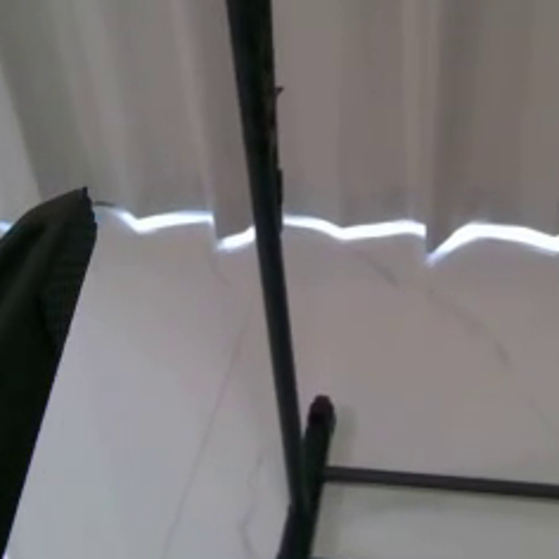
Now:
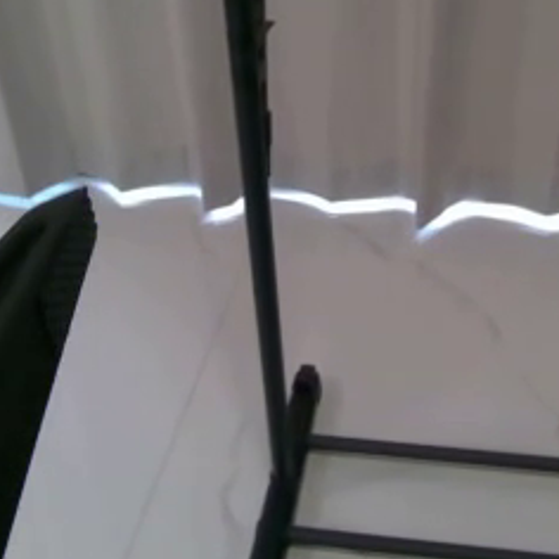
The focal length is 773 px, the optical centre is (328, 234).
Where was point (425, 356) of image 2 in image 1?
[436, 383]
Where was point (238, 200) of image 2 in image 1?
[249, 225]
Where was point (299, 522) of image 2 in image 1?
[317, 554]
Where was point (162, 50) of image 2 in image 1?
[173, 83]
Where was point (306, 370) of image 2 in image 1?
[321, 401]
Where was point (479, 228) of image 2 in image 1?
[488, 250]
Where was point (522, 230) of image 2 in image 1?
[529, 251]
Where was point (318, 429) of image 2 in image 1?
[333, 461]
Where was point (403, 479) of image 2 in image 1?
[417, 509]
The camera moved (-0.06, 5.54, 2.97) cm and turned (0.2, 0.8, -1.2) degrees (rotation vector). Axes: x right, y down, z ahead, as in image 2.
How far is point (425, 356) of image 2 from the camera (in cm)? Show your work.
Same point in image 1: (436, 383)
Lens distortion: small
Without the rotation = (436, 383) rotated by (-0.2, -0.8, 1.2) degrees = (422, 388)
Disparity in y = 388 − 356 = 32 px
Pixels from centre = 388 − 234 = 154 px
Depth = (focal length × move down − pixels from centre × move ahead) / disparity = (773 × 5.54 − 154 × 2.97) / 32 = (4282.42 − 457.38) / 32 = 3825.04 / 32 = 119.5 cm
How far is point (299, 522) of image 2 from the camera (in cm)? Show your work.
Same point in image 1: (317, 554)
Lens distortion: small
Without the rotation = (317, 554) rotated by (-0.2, -0.8, 1.2) degrees = (299, 557)
Disparity in y = 557 − 522 = 35 px
Pixels from centre = 557 − 234 = 323 px
Depth = (focal length × move down − pixels from centre × move ahead) / disparity = (773 × 5.54 − 323 × 2.97) / 35 = (4282.42 − 959.31) / 35 = 3323.11 / 35 = 94.9 cm
